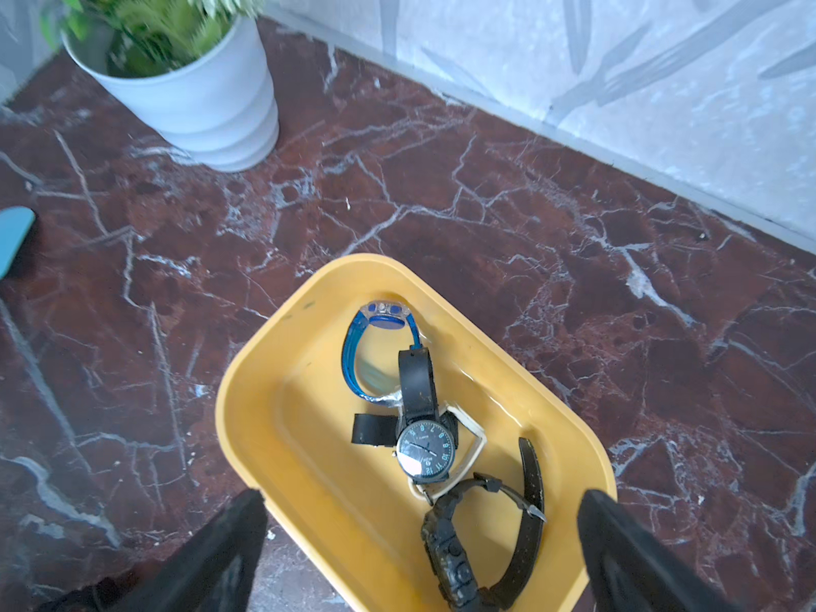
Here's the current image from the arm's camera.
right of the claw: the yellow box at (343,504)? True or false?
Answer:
false
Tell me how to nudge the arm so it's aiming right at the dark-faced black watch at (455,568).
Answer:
0.021 m right, 0.136 m down
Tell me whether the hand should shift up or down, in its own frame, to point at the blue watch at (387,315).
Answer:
down
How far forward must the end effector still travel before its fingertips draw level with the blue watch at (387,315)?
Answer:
0.177 m
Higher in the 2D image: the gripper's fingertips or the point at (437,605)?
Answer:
the gripper's fingertips
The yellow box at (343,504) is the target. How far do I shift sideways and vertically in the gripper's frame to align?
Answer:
0.058 m left, 0.153 m down
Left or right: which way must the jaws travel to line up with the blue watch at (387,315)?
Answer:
left
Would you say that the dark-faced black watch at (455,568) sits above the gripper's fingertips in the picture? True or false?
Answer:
false
